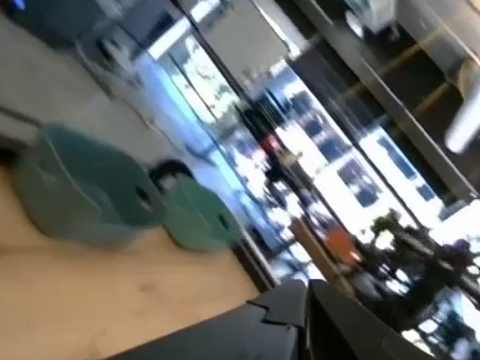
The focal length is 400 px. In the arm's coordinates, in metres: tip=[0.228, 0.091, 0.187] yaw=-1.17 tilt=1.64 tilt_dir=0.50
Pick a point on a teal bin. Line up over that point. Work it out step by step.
Teal bin: at (75, 207)
Where the gripper would land: below the picture
Offset right in the picture ≈ -0.092 m
Offset up in the picture ≈ 0.234 m
Picture right, in the arm's axes = (cos(yaw), sin(yaw)) = (cos(-1.17), sin(-1.17)) = (0.390, -0.921)
Picture up, in the arm's axes = (-sin(yaw), cos(yaw)) = (0.921, 0.390)
Move = offset right × picture right + offset up × picture up = -0.092 × (0.390, -0.921) + 0.234 × (0.921, 0.390) = (0.180, 0.176) m
Target = tip + move = (0.228, 0.091) + (0.180, 0.176) = (0.408, 0.267) m
Distance to move = √(0.180² + 0.176²) = 0.252 m
Lined up to begin with (within 0.02 m)? 0.252 ≥ 0.02, so no
